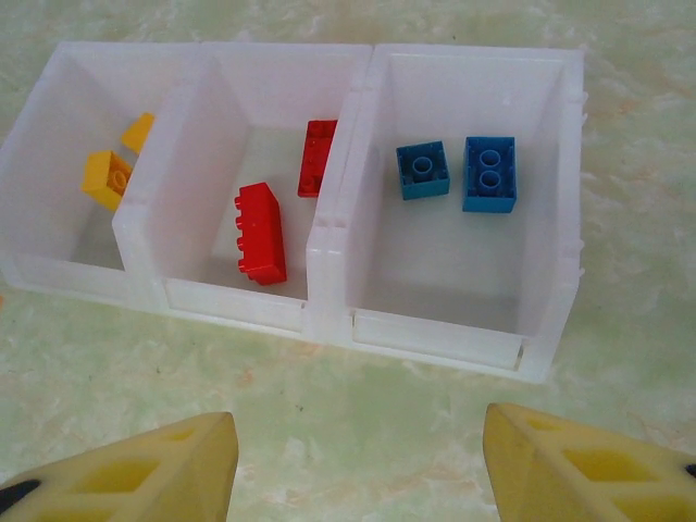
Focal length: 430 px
Which side of the fingers is the containers seen at (327, 257) on, and how far over? Answer: 1.4 centimeters to the left
Project the fingertip-to-containers seen at (327, 257) vector onto the approach axis: how long is it? Answer: 13.1 centimeters
